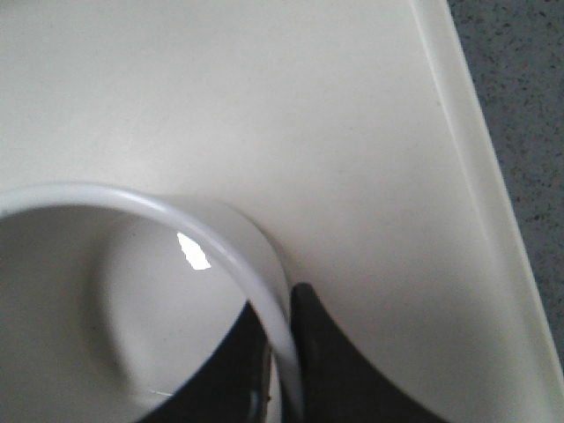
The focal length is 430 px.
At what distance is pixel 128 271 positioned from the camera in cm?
17.4

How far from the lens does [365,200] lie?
0.186 metres

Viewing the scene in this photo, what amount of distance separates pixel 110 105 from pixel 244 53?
0.195ft

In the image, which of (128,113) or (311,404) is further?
(128,113)

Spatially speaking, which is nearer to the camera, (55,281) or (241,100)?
(55,281)

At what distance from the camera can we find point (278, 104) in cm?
18.4

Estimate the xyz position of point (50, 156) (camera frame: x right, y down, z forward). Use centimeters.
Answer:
(-9.2, -1.8, 17.7)

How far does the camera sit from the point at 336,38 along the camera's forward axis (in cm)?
18.7

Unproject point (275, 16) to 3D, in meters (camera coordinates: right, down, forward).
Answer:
(-0.002, -0.078, 0.185)

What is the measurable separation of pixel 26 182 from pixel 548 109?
225 millimetres

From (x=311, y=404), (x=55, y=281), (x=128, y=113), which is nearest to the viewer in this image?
(x=311, y=404)

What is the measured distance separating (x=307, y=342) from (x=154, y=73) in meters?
0.137

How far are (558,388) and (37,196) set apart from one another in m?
0.205

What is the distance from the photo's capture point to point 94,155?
178 millimetres

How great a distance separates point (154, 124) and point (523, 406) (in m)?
0.197

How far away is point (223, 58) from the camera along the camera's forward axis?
18.3cm

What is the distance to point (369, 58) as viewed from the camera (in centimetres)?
18.7

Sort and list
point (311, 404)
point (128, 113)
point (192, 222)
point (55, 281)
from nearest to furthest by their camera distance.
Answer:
point (311, 404) < point (192, 222) < point (55, 281) < point (128, 113)

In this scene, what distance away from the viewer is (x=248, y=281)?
0.294 feet

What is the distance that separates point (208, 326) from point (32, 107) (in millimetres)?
114

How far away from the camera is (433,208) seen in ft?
0.615

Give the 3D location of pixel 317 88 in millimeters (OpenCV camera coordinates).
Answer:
(16, -48, 186)
